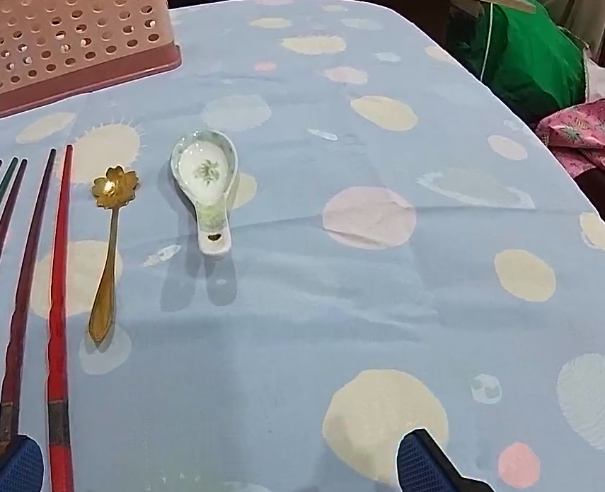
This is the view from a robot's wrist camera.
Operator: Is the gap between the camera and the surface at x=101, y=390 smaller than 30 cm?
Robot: yes
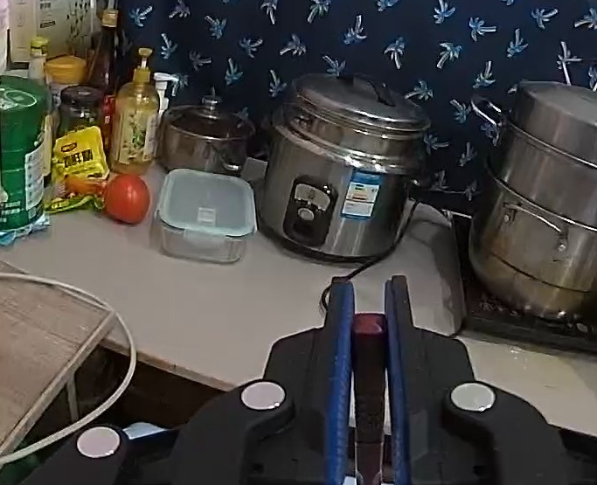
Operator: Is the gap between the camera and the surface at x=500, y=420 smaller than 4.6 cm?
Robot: no
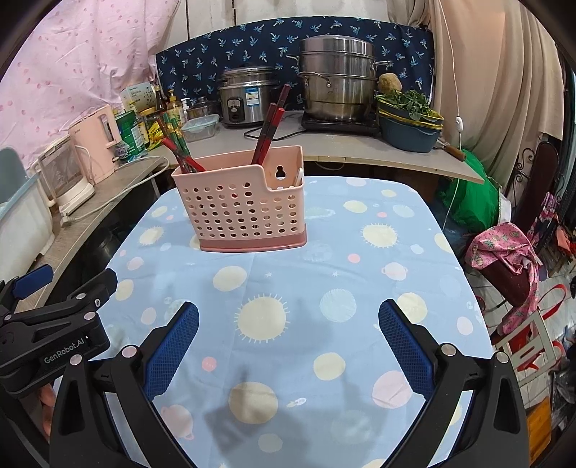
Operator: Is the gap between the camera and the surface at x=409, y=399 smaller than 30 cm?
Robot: yes
